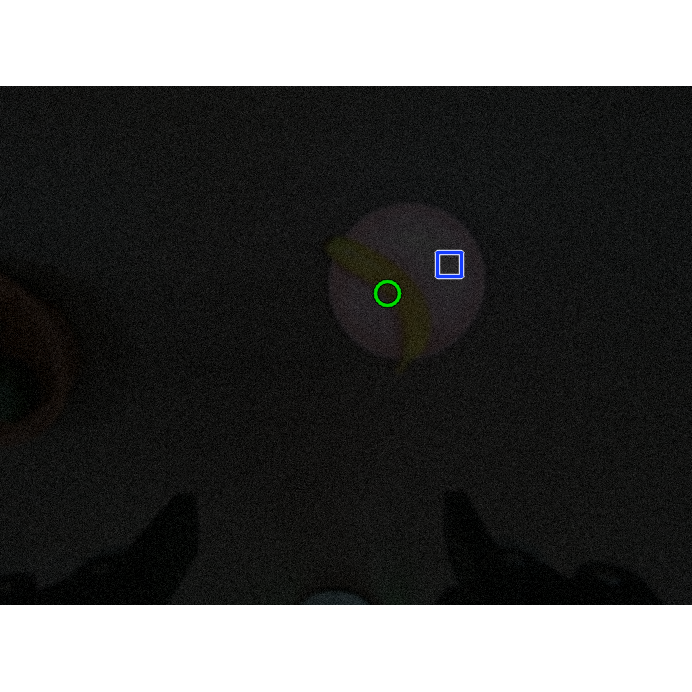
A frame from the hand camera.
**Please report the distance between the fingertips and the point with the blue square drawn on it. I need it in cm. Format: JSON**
{"value_cm": 43.3}

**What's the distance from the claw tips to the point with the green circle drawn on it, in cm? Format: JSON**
{"value_cm": 38.0}

